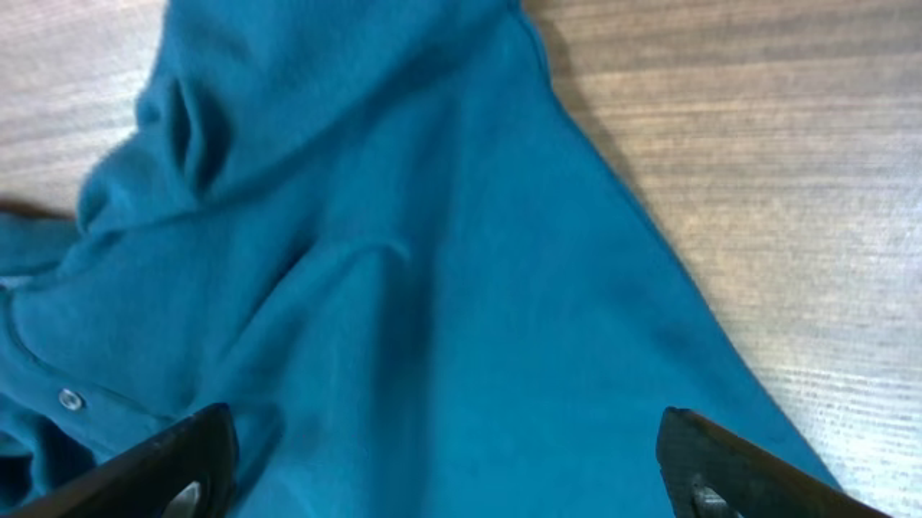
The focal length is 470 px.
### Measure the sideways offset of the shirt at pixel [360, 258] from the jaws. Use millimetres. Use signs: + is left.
+43

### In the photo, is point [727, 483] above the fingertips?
no

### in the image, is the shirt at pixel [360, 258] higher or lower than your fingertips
higher

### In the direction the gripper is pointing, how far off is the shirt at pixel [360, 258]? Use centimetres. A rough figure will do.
12

